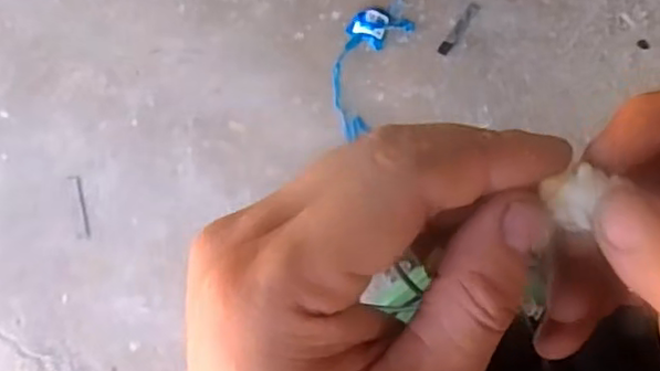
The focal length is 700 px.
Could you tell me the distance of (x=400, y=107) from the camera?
52.88 inches

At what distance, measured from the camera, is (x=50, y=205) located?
1478 mm

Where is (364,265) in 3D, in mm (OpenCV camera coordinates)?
(9, 18, 168)

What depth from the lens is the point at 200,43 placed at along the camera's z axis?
1.41m

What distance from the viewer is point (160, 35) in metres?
1.42

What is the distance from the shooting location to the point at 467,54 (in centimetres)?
132.1

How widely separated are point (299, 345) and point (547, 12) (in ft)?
4.09

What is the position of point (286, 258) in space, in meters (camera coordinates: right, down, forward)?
(-0.008, 0.016, 0.166)

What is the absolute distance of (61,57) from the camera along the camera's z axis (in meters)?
1.43

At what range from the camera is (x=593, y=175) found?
18.0 centimetres

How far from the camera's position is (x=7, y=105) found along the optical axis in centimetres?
147.8

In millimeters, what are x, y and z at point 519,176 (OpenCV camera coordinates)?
(49, -2, 175)

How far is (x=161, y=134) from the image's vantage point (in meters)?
1.44
